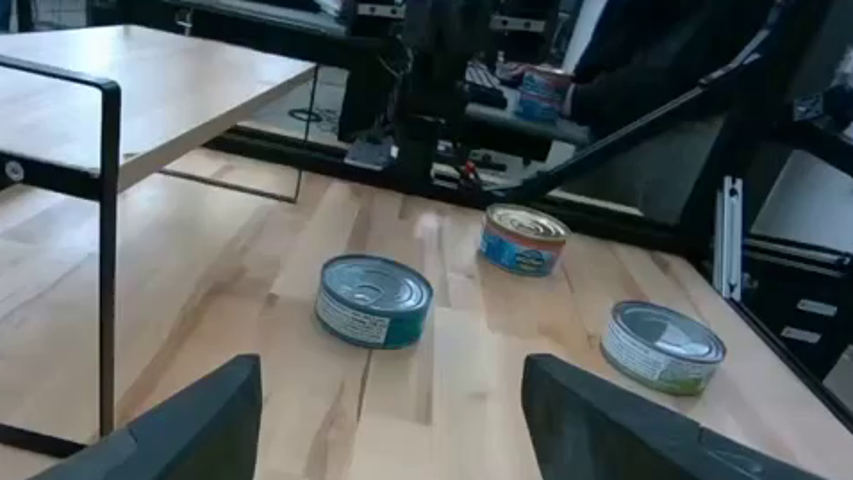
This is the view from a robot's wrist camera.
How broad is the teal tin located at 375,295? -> Around 81 mm, I'd say.
